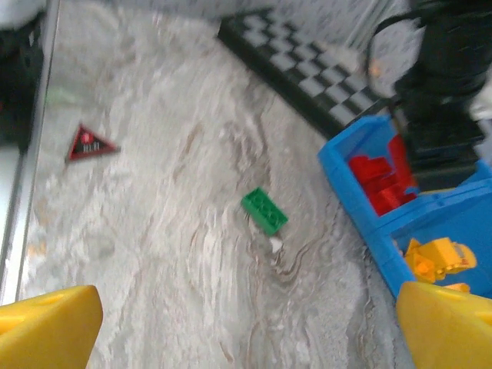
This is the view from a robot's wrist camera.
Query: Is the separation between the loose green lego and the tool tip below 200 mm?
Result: no
